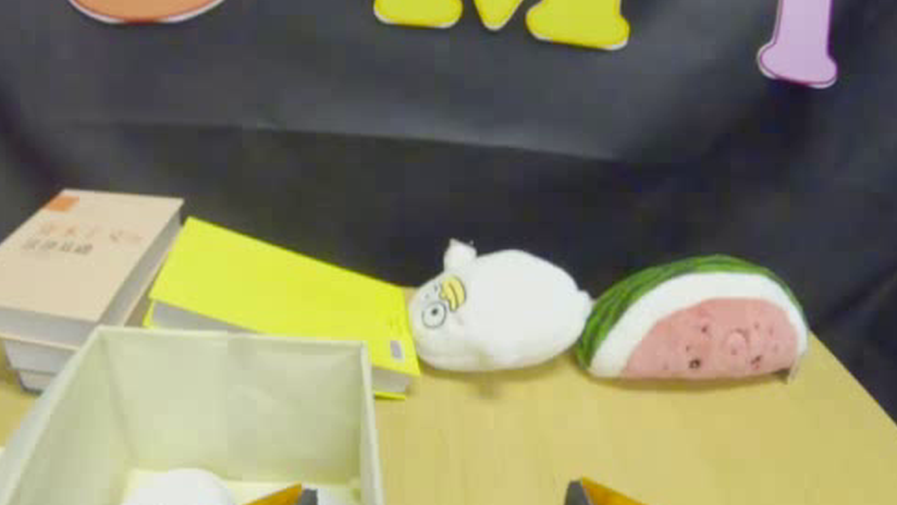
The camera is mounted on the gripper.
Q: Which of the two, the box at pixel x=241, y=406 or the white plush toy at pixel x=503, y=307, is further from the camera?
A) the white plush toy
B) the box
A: A)
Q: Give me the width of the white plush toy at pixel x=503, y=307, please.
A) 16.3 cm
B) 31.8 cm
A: A)
